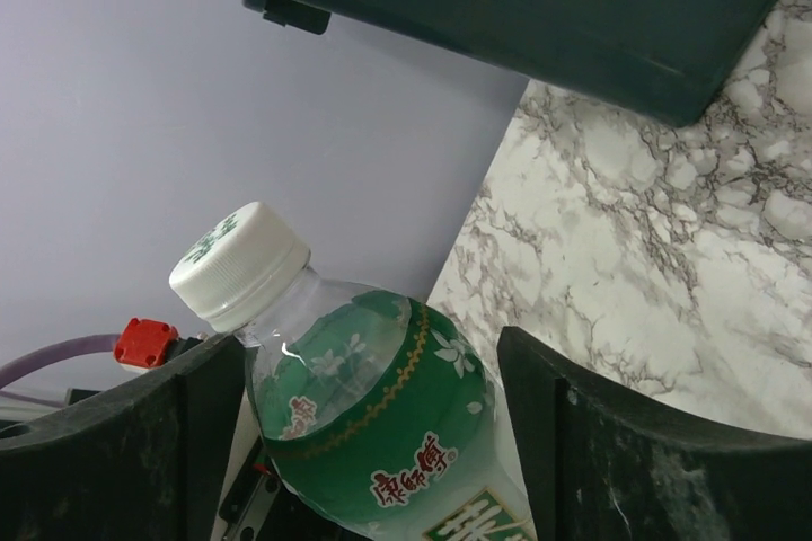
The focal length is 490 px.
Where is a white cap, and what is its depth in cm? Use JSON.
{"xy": [239, 267], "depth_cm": 10.9}
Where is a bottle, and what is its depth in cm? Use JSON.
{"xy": [374, 393], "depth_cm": 11.3}
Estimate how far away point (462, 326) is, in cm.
65.9
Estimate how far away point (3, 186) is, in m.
0.59
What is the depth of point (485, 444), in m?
0.12
